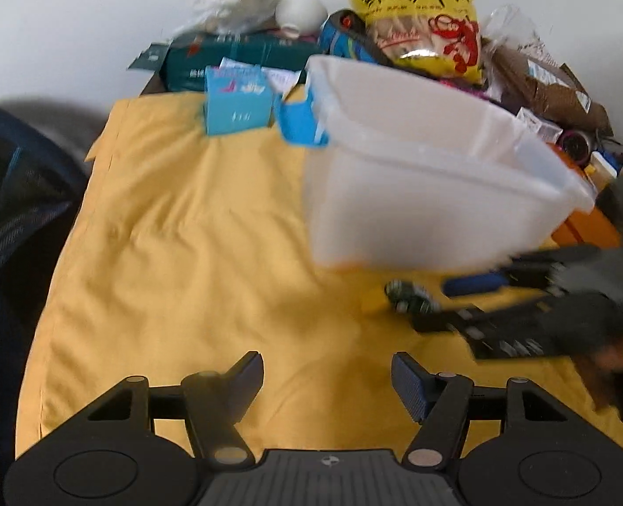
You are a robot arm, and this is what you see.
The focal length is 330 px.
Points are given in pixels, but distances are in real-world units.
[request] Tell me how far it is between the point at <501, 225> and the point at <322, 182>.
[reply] About 15.8 cm.
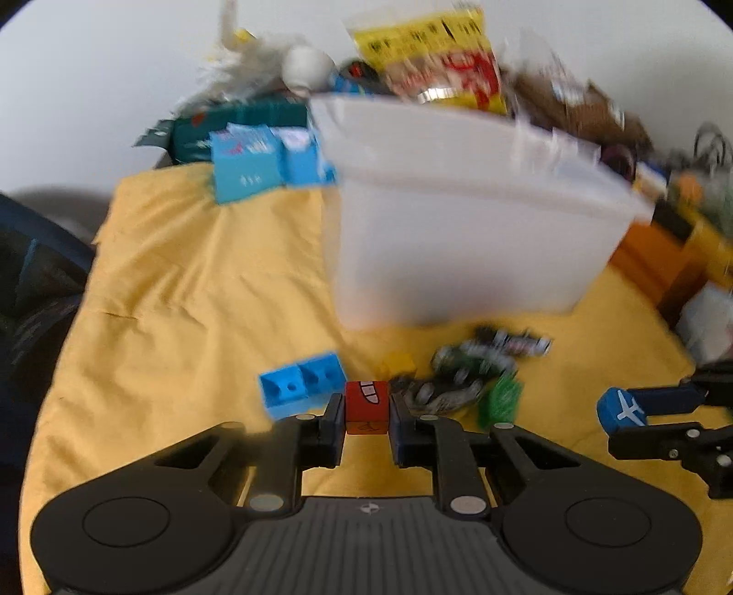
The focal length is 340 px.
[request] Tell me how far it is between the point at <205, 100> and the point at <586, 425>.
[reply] About 66.8 cm.
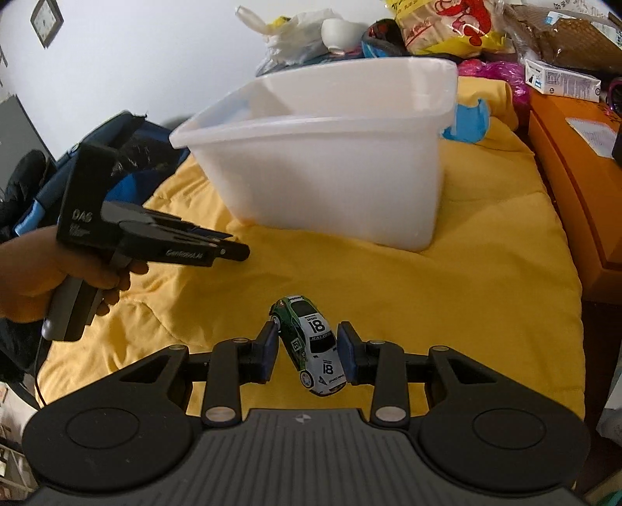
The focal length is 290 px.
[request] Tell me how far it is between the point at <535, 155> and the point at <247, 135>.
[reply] About 38.7 cm.
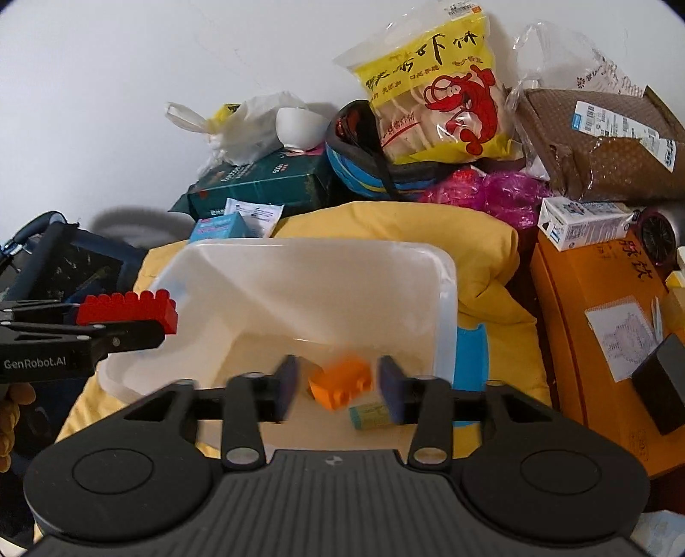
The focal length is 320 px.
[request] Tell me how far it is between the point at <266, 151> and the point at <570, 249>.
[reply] About 52.8 cm.
